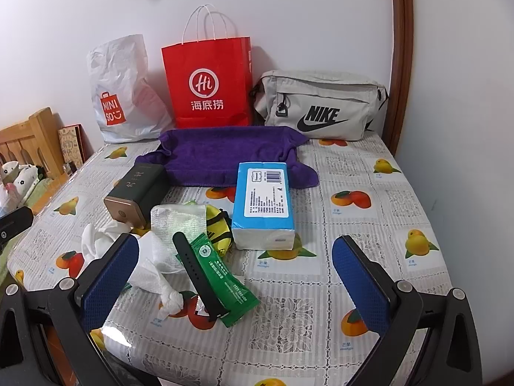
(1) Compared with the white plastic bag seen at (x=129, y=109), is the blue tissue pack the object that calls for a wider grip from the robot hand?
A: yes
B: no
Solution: B: no
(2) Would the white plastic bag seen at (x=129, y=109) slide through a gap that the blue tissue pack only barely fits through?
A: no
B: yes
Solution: A: no
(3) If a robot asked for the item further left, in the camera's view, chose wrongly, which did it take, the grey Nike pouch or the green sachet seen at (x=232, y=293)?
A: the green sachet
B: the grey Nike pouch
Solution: B: the grey Nike pouch
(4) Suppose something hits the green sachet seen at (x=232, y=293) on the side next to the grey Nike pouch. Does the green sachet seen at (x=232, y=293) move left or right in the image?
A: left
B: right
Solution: A: left
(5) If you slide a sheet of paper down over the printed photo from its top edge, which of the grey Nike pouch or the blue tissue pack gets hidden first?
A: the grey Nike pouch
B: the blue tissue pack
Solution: A: the grey Nike pouch
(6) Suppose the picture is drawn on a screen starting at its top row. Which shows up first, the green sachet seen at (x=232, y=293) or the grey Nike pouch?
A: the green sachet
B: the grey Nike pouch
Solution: B: the grey Nike pouch
